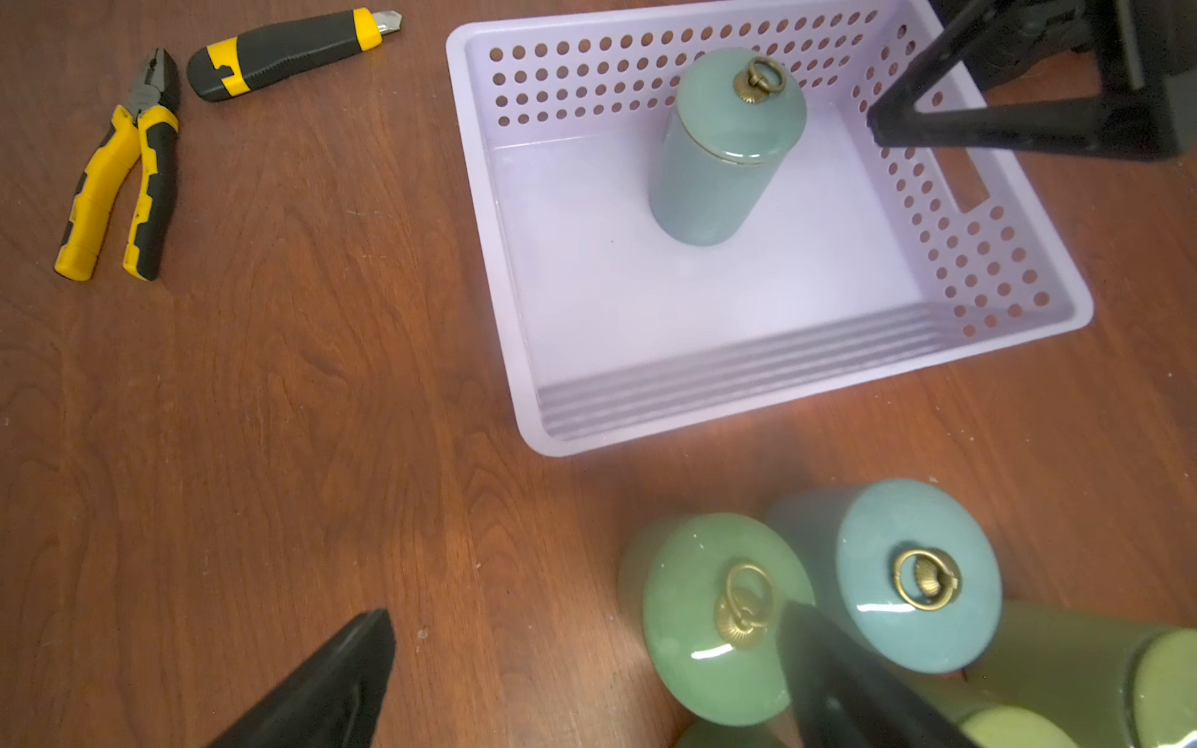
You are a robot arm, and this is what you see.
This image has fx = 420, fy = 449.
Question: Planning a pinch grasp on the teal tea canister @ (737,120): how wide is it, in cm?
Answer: About 7.3 cm across.

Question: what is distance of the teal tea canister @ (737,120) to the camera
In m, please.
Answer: I'd estimate 0.245 m.

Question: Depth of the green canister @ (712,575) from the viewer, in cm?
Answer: I'd estimate 17.9 cm.

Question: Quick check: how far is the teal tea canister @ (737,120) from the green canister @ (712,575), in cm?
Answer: It's about 23.3 cm.

